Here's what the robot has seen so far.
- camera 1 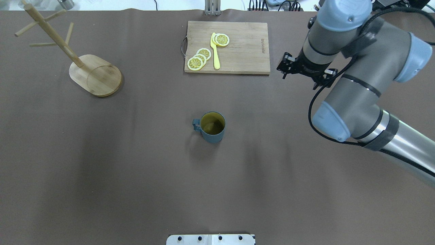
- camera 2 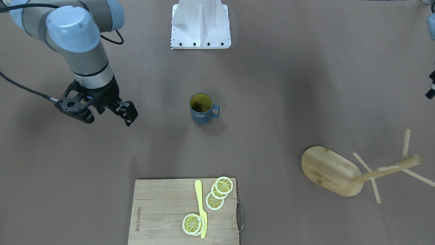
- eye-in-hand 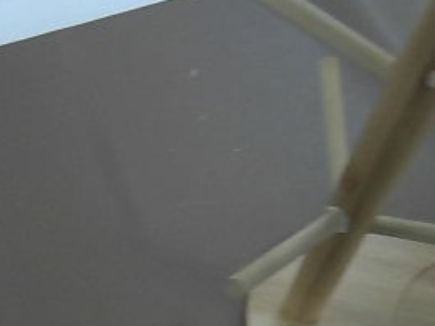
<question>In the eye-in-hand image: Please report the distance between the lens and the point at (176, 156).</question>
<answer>~54.7 cm</answer>
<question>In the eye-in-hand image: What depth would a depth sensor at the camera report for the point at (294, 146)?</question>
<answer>~56.0 cm</answer>
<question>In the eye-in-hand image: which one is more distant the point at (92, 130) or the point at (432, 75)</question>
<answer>the point at (92, 130)</answer>
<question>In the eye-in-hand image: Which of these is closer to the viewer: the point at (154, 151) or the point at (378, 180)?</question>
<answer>the point at (378, 180)</answer>
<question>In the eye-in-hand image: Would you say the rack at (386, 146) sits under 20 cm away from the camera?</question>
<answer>no</answer>
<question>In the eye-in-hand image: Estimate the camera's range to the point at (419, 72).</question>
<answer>~28.7 cm</answer>
